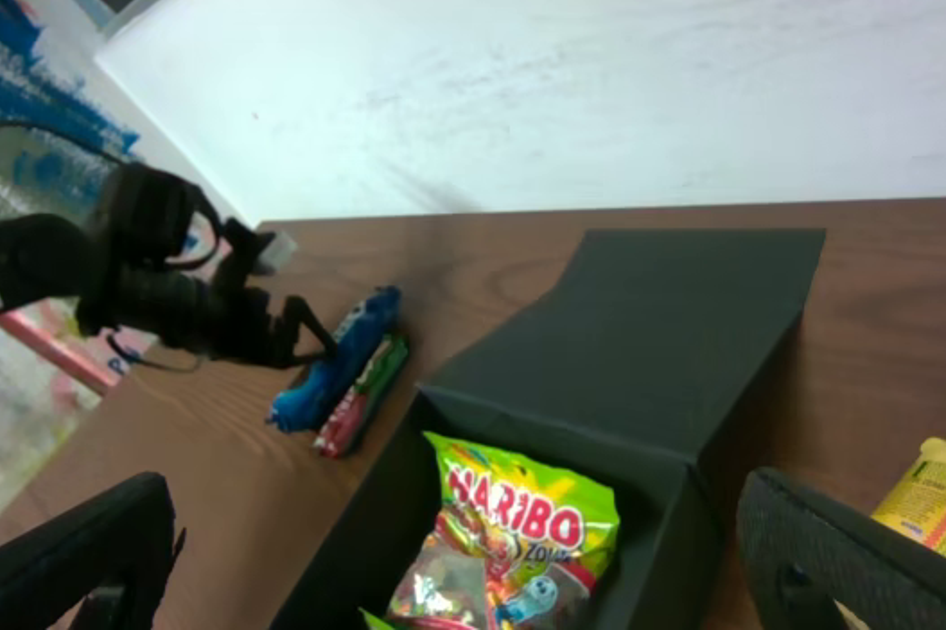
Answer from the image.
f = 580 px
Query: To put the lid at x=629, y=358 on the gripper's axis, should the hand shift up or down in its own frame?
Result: down
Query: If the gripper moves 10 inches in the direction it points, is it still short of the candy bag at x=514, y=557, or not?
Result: no
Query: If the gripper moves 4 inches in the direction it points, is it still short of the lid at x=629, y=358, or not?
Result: yes
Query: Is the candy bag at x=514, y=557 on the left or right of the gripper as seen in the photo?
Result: right
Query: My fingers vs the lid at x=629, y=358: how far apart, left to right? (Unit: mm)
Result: 119 millimeters right
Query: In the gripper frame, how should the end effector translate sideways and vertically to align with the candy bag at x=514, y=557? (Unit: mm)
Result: 40 millimeters right and 216 millimeters down
